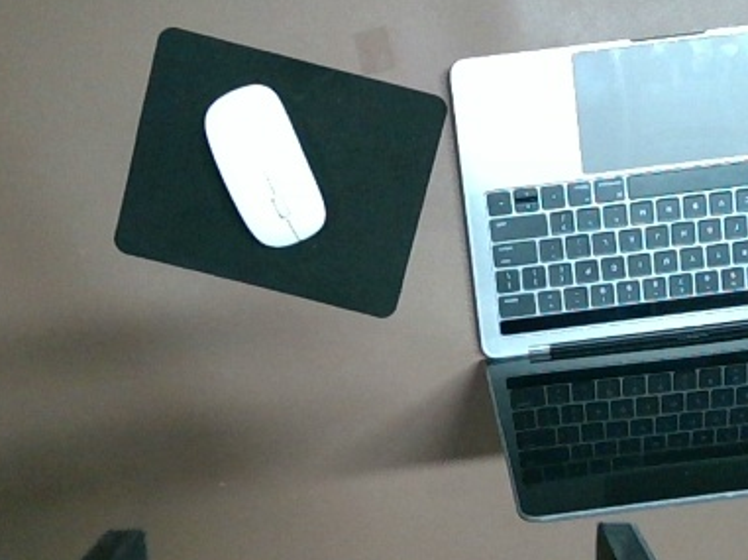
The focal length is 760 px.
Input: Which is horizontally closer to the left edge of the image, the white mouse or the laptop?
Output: The white mouse.
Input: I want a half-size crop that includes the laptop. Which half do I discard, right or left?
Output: Left.
